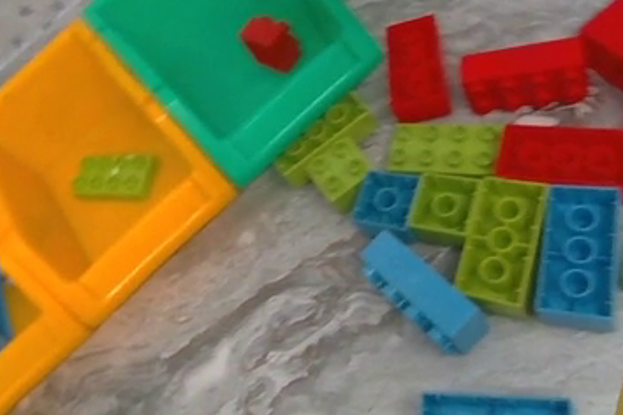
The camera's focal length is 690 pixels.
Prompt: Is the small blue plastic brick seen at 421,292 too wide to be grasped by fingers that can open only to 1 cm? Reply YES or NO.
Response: YES

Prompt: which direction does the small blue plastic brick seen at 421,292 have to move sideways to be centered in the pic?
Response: left

